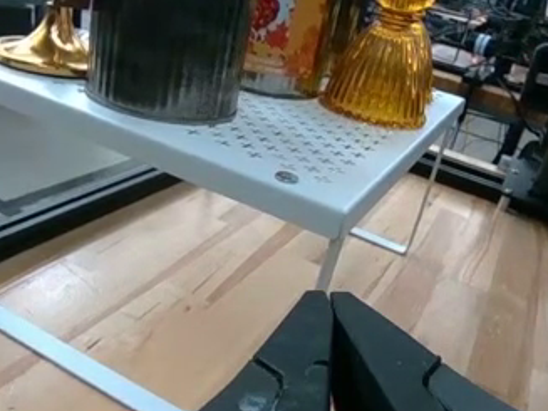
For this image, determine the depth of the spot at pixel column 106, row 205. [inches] In this image, the depth of the spot at pixel column 106, row 205 is roughly 19 in.
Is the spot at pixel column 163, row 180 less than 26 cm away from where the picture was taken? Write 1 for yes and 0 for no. 0
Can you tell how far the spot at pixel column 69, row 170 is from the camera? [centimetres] Seen from the camera, the spot at pixel column 69, row 170 lies at a depth of 258 cm.
